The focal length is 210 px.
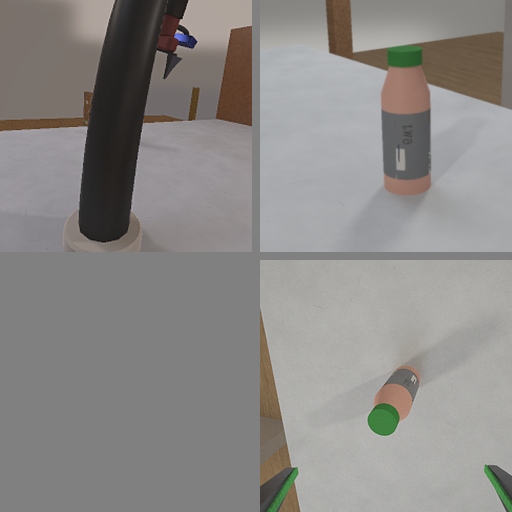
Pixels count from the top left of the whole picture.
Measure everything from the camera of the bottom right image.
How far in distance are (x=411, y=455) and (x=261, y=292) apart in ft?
1.188

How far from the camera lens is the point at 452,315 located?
27.0 cm

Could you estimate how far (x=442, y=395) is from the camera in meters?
0.313

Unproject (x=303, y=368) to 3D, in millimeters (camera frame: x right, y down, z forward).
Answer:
(-142, -30, 365)

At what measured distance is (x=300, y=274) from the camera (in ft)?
1.004

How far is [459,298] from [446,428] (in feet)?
0.624

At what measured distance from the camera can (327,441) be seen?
0.412 metres

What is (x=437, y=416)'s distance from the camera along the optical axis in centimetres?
32.8

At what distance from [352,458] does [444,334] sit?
0.939 feet

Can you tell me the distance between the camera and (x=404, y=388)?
240 mm

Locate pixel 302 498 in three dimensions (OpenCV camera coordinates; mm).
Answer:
(-197, 265, 501)

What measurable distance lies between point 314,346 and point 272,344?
0.264 feet

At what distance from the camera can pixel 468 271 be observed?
0.813ft

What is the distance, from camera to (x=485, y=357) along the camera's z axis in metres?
0.277

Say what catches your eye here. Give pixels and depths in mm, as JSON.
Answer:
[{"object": "bottle", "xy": [393, 401], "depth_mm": 219}]
